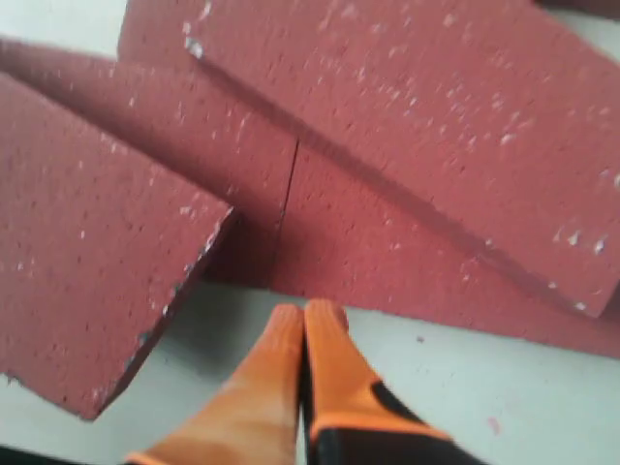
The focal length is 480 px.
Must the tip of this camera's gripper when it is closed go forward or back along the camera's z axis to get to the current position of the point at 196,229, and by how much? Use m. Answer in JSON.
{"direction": "forward", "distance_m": 0.101}

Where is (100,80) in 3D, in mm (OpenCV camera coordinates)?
(-121, -77, 279)

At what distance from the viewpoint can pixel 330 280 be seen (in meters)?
0.272

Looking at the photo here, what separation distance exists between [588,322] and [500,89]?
148 millimetres

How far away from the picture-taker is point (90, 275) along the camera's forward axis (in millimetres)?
217

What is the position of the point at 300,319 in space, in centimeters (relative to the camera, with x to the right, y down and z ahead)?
(-0.2, 2.3, 10.5)

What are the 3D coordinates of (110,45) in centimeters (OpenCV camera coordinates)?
(-13.6, -11.5, 33.1)

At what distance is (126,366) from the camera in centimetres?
21.4

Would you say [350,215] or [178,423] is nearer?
[350,215]

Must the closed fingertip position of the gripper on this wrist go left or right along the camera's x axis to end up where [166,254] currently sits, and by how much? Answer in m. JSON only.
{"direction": "left", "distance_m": 0.065}

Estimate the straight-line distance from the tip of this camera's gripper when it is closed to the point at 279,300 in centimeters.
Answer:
20.1

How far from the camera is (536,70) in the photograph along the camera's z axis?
0.782 ft

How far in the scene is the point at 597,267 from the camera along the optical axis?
23.3 cm

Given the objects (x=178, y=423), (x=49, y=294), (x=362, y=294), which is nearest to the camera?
(x=49, y=294)

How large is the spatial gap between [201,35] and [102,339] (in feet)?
0.496

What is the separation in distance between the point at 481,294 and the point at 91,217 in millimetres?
211

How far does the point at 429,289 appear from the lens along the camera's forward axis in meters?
0.274

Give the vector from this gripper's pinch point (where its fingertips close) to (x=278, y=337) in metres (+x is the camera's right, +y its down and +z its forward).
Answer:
(-0.006, -0.007, -0.024)

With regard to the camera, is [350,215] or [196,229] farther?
[350,215]

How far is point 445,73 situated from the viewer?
23.7cm

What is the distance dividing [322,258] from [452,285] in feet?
0.252

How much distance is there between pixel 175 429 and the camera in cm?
31.3

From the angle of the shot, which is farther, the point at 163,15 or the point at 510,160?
the point at 163,15

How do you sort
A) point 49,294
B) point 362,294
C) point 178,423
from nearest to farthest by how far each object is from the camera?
point 49,294 < point 362,294 < point 178,423

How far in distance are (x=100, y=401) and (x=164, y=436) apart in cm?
11.8

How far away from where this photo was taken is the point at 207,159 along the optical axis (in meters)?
0.276
